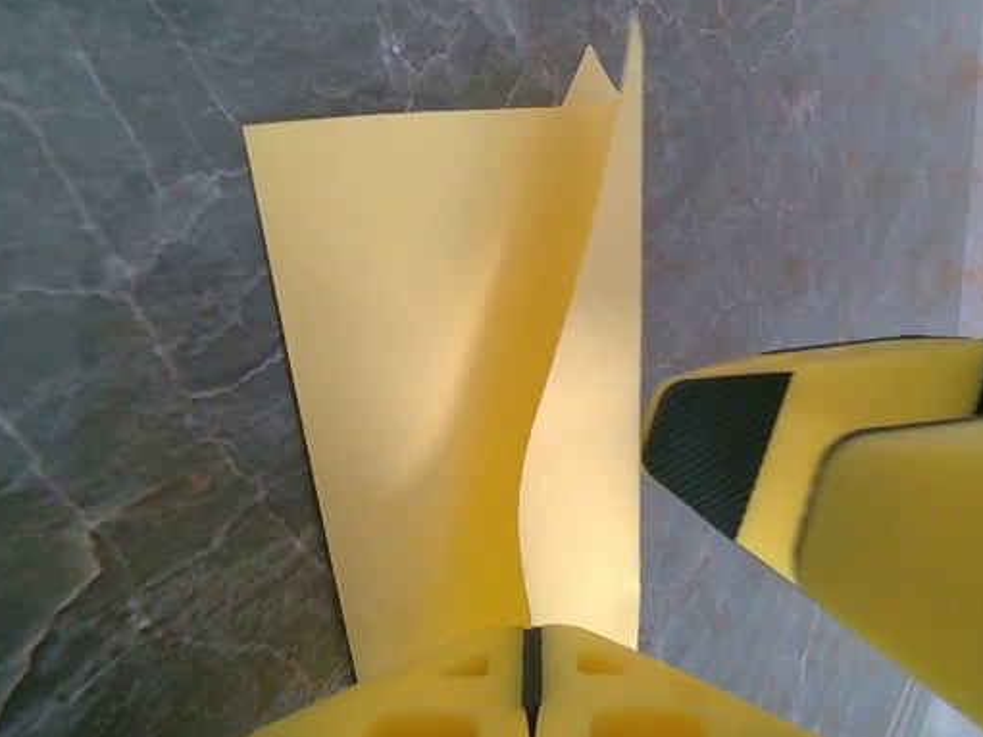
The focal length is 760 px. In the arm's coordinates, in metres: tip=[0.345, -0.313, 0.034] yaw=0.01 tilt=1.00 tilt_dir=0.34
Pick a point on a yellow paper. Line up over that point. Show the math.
Yellow paper: at (456, 253)
Going straight down, the gripper lands at: (415, 623)
Gap right in the picture ≈ 0.011 m
Gap up in the picture ≈ 0.051 m
Picture right, in the arm's axes = (cos(yaw), sin(yaw)) = (cos(0.01), sin(0.01)) = (1.000, 0.010)
Picture up, in the arm's axes = (-sin(yaw), cos(yaw)) = (-0.010, 1.000)
Move = gap right × picture right + gap up × picture up = 0.011 × (1.000, 0.010) + 0.051 × (-0.010, 1.000) = (0.010, 0.051) m
Target = tip + move = (0.345, -0.313) + (0.010, 0.051) = (0.355, -0.262) m
Length of the move = √(0.010² + 0.051²) = 0.052 m
Lined up before the move (within 0.02 m)? 0.052 ≥ 0.02, so no
